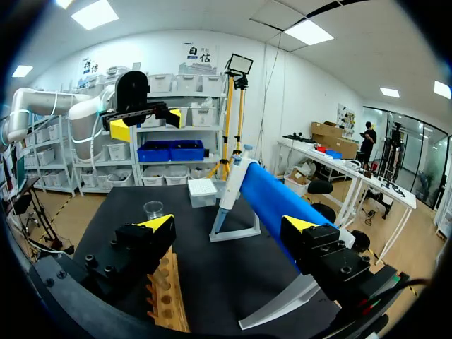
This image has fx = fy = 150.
Looking at the white box seen at (x=201, y=188), how wide is it? Answer: 106 mm
What's the depth of the white box seen at (x=201, y=188) in this frame? Answer: 591 mm
